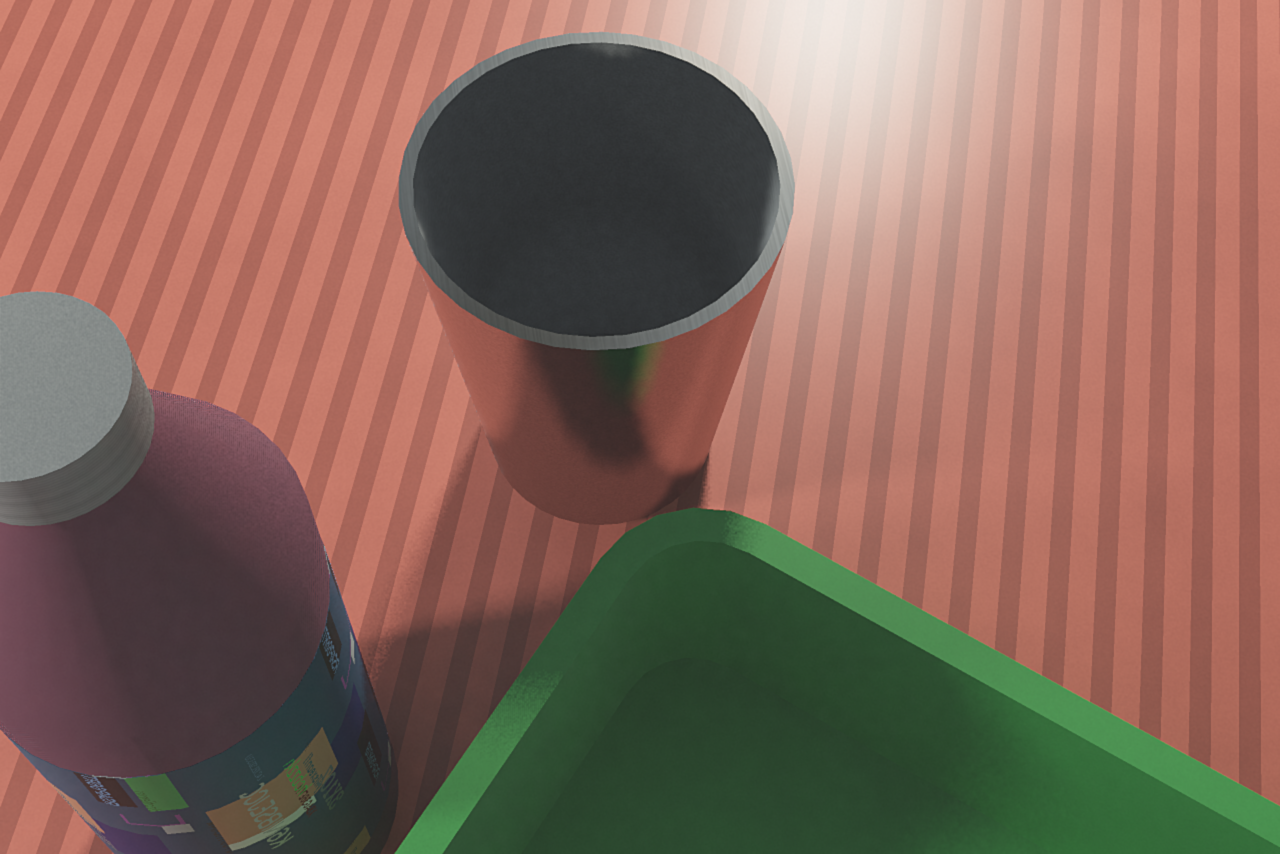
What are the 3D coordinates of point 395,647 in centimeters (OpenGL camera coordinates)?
(-5.8, -5.2, -40.8)

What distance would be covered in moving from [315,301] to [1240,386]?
0.242m

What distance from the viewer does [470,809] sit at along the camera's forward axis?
0.321 meters

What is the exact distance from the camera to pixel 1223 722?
40.1 centimetres

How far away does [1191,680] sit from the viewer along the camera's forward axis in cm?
40.6

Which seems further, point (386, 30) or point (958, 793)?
point (386, 30)

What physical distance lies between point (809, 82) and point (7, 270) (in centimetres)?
22.7

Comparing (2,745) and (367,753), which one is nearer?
(367,753)

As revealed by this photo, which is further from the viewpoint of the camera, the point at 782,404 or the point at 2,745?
the point at 782,404

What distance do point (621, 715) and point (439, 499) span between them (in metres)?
0.073

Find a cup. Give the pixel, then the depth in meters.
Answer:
[597,244], 0.420 meters

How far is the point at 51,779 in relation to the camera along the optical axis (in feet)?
0.972

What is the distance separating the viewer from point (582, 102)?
38.3cm

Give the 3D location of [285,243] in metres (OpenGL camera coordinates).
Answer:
(-0.096, 0.049, -0.465)

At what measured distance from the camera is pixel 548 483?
15.92 inches

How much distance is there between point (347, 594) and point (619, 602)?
0.095m

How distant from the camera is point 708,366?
1.172 feet

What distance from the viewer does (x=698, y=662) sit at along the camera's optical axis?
0.404 metres
